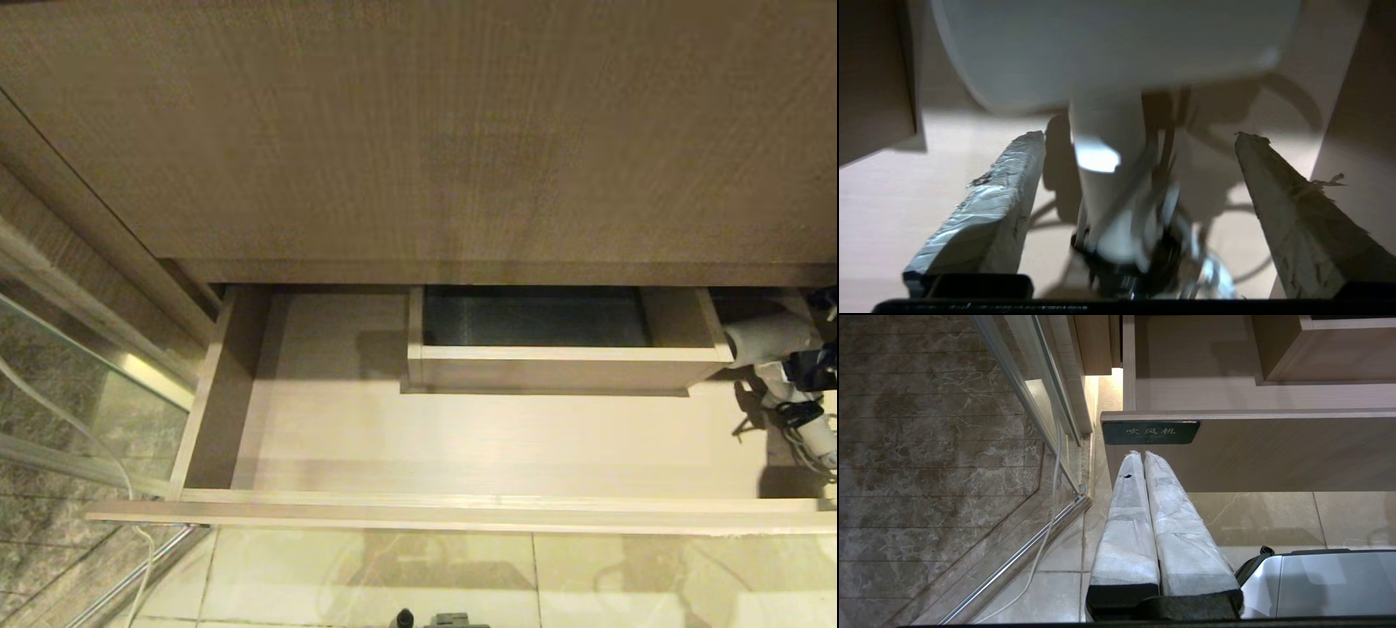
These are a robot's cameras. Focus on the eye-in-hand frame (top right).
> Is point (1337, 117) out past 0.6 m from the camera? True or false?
false
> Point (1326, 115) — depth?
0.28 m
